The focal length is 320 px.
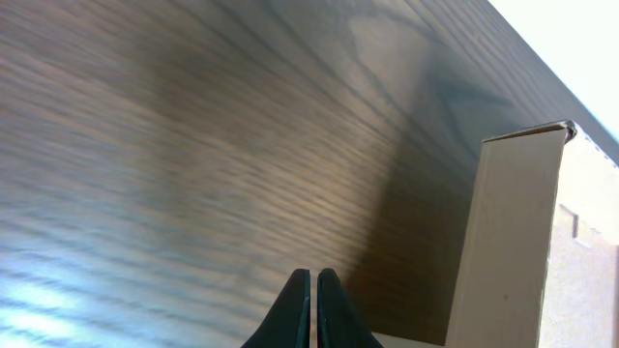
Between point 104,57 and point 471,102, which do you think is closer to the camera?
point 104,57

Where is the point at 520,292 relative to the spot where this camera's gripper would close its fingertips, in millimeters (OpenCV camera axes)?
(82, 12, 26)

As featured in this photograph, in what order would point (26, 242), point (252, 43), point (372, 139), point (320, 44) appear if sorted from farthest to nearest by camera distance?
point (372, 139) > point (320, 44) > point (252, 43) > point (26, 242)

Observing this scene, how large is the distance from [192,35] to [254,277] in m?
0.145

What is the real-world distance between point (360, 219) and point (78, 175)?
0.170 meters

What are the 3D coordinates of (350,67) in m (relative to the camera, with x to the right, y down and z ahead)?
(0.027, -0.074, 0.217)

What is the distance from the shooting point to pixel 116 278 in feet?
0.522

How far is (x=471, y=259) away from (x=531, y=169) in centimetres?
4.8

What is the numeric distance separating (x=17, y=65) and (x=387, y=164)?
216 millimetres

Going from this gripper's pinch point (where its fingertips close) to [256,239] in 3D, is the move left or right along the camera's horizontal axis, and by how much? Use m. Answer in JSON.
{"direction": "left", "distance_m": 0.033}

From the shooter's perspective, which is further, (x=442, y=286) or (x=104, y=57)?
(x=442, y=286)

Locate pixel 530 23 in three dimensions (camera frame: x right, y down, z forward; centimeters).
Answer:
(20.6, -14.2, 29.2)

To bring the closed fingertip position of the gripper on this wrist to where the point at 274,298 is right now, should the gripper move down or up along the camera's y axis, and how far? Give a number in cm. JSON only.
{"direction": "down", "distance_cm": 4.6}

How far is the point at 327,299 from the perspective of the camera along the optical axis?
0.072m

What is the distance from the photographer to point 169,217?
16.9cm

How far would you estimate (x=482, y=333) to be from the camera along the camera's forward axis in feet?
0.422

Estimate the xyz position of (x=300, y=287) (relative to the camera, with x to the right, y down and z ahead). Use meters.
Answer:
(-0.003, 0.028, 0.078)

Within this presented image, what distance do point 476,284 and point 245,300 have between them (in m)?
0.129

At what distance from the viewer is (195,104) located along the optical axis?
172mm

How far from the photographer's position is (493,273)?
5.26 inches

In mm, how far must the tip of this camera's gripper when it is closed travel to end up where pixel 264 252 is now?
106

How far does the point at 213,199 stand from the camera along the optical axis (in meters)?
0.179

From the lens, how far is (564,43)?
0.304 metres

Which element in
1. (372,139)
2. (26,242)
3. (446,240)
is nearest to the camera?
(26,242)

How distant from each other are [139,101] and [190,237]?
7.6 centimetres

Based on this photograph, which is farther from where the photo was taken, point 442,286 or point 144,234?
point 442,286

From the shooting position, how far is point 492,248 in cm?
13.8
